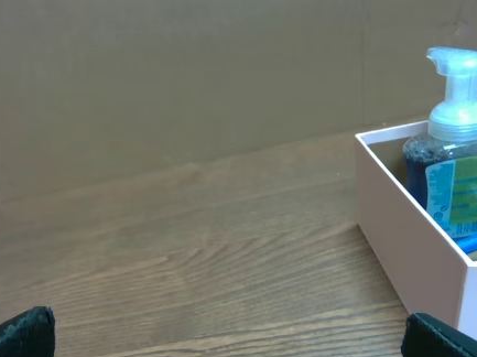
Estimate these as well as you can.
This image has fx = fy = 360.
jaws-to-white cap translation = 17.5 centimetres right, 1.1 centimetres up, 19.9 centimetres forward.
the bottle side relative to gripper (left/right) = Right.
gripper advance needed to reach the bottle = 19.3 centimetres.
